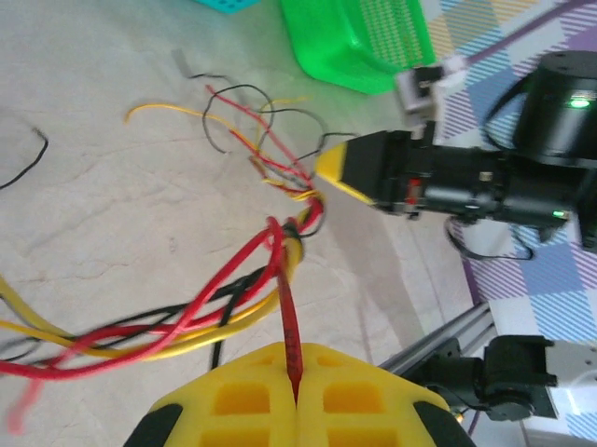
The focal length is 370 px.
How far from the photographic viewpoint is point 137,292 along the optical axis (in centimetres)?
25.4

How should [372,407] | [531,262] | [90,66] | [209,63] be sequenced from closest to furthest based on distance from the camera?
[372,407], [90,66], [209,63], [531,262]

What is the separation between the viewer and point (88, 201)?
245 millimetres

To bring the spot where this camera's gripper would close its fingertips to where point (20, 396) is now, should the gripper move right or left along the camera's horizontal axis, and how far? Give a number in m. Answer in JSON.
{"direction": "left", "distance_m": 0.148}

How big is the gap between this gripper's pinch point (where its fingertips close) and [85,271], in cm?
19.4

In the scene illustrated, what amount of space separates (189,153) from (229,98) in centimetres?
8.6

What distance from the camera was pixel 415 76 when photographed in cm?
30.0

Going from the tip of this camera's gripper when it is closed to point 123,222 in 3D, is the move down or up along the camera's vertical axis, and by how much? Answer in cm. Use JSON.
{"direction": "up", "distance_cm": 3.7}

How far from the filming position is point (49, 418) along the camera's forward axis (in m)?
0.202

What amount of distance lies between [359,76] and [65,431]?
18.02 inches

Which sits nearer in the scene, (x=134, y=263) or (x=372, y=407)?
(x=372, y=407)

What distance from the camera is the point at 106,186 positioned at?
25.6 centimetres

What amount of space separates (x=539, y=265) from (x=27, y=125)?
793mm

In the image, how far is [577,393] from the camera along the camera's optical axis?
36.8 cm

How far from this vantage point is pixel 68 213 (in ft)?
0.771

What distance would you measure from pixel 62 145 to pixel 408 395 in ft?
0.861

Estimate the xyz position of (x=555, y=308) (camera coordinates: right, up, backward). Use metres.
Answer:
(0.487, -0.156, -0.672)

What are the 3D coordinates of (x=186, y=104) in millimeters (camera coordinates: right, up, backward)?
(-95, 106, -323)

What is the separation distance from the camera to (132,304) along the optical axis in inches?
9.83

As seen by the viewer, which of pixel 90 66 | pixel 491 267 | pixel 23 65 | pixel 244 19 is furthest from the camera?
pixel 491 267

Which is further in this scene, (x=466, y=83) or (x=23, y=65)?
(x=466, y=83)

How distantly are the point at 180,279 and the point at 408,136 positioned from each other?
211mm

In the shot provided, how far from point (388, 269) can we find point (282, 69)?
292 millimetres

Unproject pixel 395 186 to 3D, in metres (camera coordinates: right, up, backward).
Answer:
(0.080, 0.030, -0.286)

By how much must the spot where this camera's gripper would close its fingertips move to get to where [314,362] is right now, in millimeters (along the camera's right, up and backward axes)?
(4, 6, 14)

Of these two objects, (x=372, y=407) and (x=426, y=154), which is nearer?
(x=372, y=407)

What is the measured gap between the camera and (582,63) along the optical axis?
224 millimetres
